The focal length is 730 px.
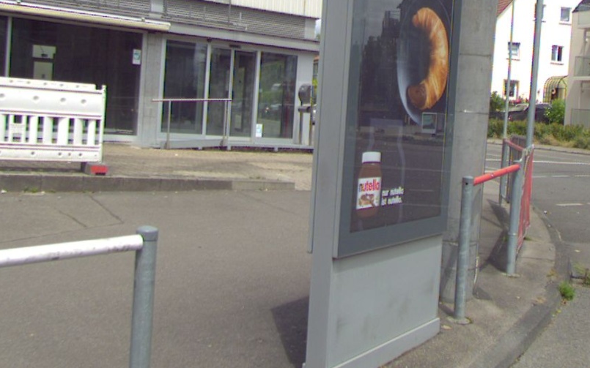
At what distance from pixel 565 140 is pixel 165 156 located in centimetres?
2818

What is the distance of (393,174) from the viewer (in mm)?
4041

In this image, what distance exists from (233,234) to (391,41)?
3688mm

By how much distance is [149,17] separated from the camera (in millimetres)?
14567

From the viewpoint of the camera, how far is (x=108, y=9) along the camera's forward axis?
46.1ft

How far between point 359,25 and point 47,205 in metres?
5.31

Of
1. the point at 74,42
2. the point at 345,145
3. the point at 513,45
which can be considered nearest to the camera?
the point at 345,145

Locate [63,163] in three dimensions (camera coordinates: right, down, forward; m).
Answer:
(-3.19, -0.28, 10.01)

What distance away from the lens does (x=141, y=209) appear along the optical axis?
8.07 meters

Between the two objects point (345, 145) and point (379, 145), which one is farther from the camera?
point (379, 145)

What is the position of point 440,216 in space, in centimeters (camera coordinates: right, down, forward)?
(107, 23, 540)

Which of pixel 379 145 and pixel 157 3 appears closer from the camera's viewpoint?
pixel 379 145

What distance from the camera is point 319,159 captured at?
369cm

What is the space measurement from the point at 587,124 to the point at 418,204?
130 feet

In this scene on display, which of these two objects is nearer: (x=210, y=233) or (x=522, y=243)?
(x=210, y=233)

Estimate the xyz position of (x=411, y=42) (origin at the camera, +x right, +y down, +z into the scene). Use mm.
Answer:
(662, -778, 4110)

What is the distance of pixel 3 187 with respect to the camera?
8.55 meters

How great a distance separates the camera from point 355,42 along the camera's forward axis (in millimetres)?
3584

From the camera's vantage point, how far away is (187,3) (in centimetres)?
1536

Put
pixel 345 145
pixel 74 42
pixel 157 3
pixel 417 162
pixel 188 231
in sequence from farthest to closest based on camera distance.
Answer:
pixel 74 42 > pixel 157 3 > pixel 188 231 > pixel 417 162 > pixel 345 145

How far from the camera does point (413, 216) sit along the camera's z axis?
4.20 metres

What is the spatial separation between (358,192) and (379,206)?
0.31 m

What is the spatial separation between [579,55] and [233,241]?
127ft
